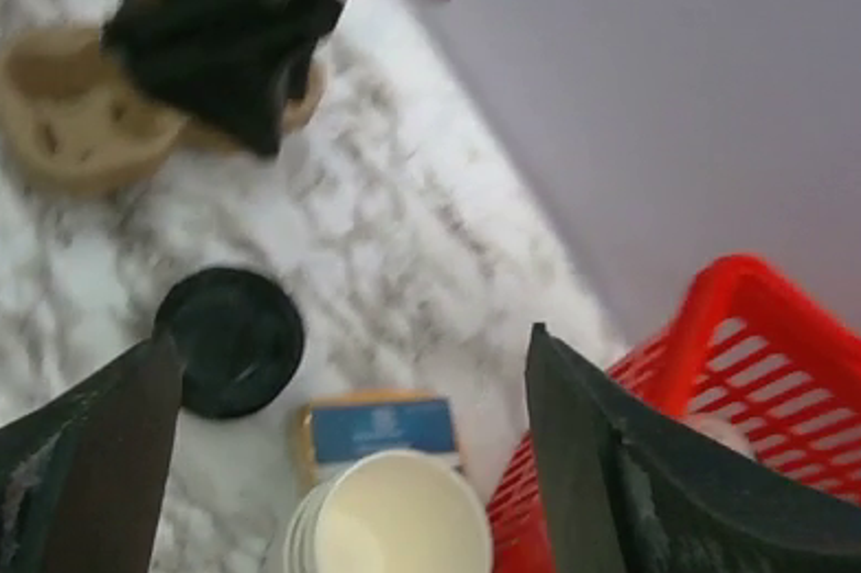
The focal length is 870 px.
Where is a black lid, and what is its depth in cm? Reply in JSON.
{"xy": [231, 321], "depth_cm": 54.9}
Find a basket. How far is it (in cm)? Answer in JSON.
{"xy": [835, 413], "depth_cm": 48.6}
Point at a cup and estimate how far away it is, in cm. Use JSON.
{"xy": [376, 563], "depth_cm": 49.9}
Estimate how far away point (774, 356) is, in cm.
48.0
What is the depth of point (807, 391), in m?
0.486
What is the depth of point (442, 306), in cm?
65.7
